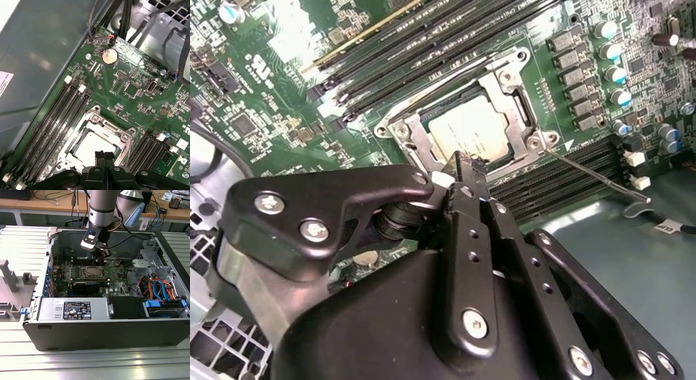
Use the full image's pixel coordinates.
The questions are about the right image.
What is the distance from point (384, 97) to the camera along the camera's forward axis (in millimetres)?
185

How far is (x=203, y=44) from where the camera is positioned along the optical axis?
0.558 feet

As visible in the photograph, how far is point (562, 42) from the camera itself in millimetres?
167

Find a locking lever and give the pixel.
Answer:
[607, 182]

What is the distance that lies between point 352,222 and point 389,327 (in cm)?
4.2

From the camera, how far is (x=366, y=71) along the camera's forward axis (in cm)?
17.7

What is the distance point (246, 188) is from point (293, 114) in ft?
0.448

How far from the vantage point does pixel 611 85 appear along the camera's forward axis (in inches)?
7.33

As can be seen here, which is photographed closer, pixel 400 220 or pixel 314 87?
pixel 400 220

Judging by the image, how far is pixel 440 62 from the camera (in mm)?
174

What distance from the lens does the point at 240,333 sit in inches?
8.79

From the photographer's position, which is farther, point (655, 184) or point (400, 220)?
point (655, 184)

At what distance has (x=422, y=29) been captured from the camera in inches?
6.54

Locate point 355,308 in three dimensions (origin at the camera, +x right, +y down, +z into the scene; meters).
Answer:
(-0.017, 0.024, 0.062)

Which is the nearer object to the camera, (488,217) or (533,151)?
(488,217)

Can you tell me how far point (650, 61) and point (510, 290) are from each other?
0.559ft

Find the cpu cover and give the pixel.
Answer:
[511,83]

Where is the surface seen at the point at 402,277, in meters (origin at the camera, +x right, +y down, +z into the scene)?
(-0.009, 0.021, 0.076)
